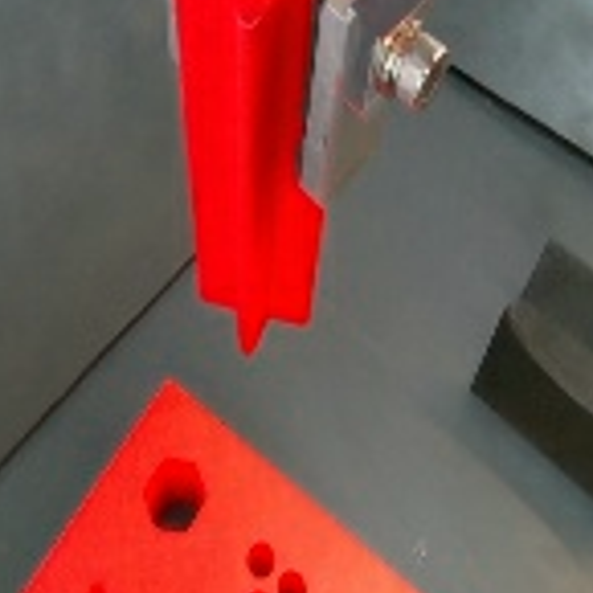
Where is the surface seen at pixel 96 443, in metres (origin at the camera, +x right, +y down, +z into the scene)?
(-0.139, 0.077, 0.438)

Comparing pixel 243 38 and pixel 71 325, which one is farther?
pixel 71 325

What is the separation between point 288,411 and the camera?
0.464 metres

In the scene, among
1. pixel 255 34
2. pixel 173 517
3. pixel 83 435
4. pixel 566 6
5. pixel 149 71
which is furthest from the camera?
pixel 566 6

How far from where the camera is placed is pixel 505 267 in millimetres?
539

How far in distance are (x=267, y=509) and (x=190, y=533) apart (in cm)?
4.6

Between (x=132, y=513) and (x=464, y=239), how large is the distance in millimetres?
321

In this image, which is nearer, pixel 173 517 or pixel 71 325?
pixel 173 517

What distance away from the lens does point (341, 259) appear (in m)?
0.528

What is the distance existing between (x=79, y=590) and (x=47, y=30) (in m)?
0.279

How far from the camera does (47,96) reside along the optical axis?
0.429 metres

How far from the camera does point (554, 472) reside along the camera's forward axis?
463mm

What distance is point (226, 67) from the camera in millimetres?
125

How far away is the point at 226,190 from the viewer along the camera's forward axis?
143 millimetres

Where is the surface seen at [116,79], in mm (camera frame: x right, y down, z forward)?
(-134, -121, 460)

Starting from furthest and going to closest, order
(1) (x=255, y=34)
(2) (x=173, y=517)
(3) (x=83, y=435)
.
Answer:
(3) (x=83, y=435) → (2) (x=173, y=517) → (1) (x=255, y=34)

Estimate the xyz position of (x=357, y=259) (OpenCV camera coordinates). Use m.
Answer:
(0.049, -0.023, 0.530)

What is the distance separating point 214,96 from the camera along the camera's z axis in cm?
13.0

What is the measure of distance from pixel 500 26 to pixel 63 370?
460mm

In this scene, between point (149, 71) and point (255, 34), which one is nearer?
point (255, 34)

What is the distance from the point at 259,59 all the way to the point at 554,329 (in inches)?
17.34

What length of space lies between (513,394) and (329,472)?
13.2 cm

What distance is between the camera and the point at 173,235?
496mm
